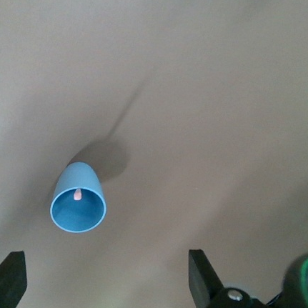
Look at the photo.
Input: lateral offset of the cup at 77,207 from the gripper fingers (millimeters)?
Output: 65 to the left
Input: In the direction the gripper is pointing, how far off is the cup at 77,207 (millimeters)?
Output: 279
